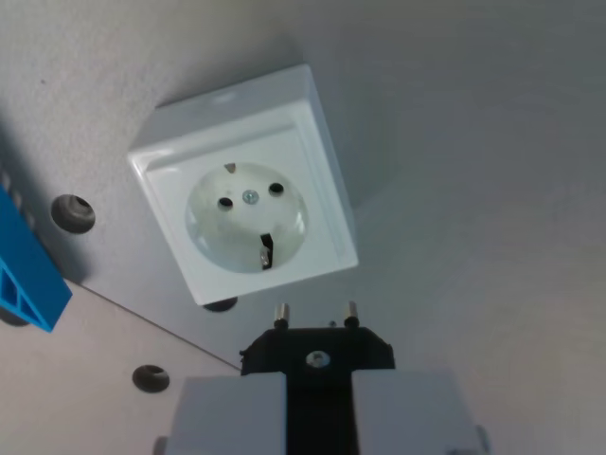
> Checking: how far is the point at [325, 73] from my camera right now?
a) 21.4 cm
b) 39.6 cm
a
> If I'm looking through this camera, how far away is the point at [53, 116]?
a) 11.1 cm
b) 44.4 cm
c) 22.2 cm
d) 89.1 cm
c
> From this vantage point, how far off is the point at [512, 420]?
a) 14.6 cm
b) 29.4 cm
b
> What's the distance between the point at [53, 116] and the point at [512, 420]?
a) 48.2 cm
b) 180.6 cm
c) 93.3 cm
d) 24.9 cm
d
